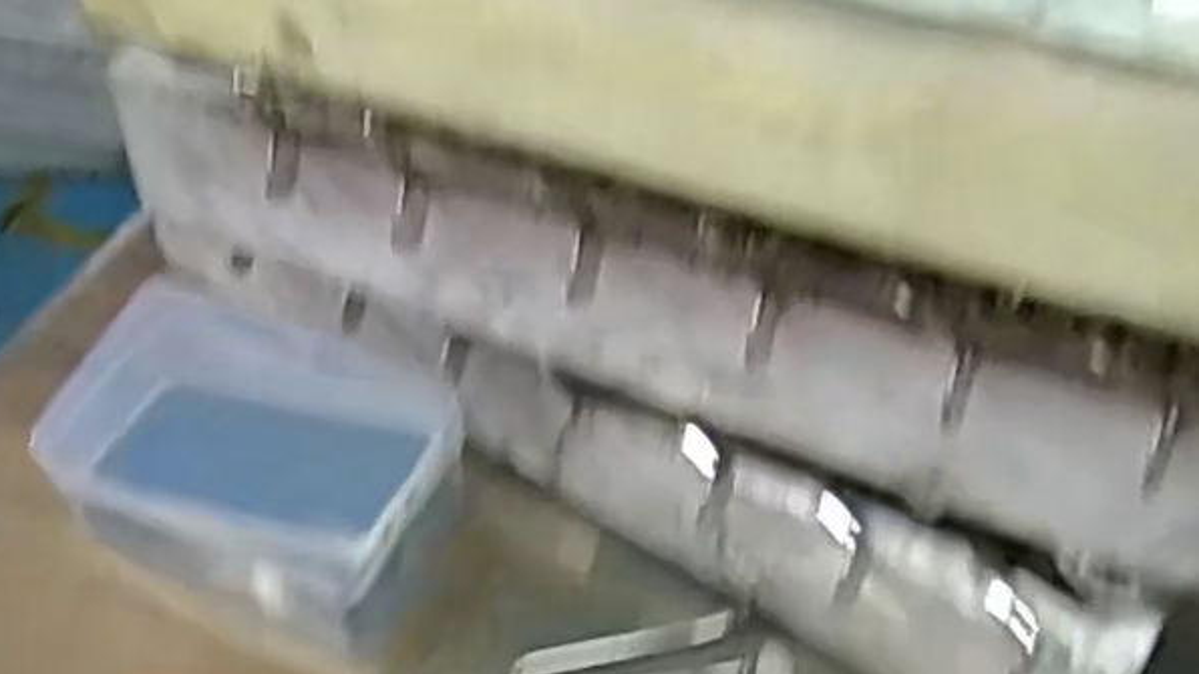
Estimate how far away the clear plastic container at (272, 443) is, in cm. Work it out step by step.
Endpoints: (65, 380), (435, 541)
Actual span ~ 18.9 cm
Span in pixels = sqrt((435 - 65)**2 + (541 - 380)**2) = 404 px
Focal length ~ 1390 px
Distance from the camera = focal length * actual span / span in pixels = 1390 * 18.9 / 404 = 65.0 cm
